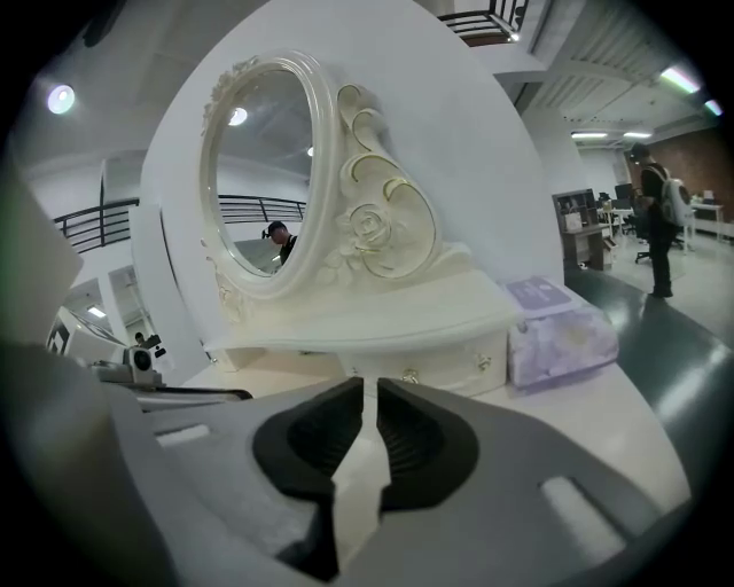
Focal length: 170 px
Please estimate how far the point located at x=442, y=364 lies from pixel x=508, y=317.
67 millimeters
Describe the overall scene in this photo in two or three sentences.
A wide, fisheye-style view looks past a gripper's dark jaws at an ornate cream-white vanity with an oval mirror, set against a white panel. A purple and white box sits beside it. In the background is an open indoor workspace with desks, ceiling lights, railings and a person standing with a backpack.
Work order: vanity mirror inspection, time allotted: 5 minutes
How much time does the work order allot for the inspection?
5 minutes
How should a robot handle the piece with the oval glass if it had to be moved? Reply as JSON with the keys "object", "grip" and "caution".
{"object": "ornate vanity with oval mirror", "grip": "support it by its sturdy base rather than the carved decoration", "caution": "move slowly and avoid pressing on or knocking the glass"}
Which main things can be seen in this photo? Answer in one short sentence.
There is an ornate white vanity with an oval mirror, a purple and white box, a gripper, desks, railings, ceiling lights and a person with a backpack.
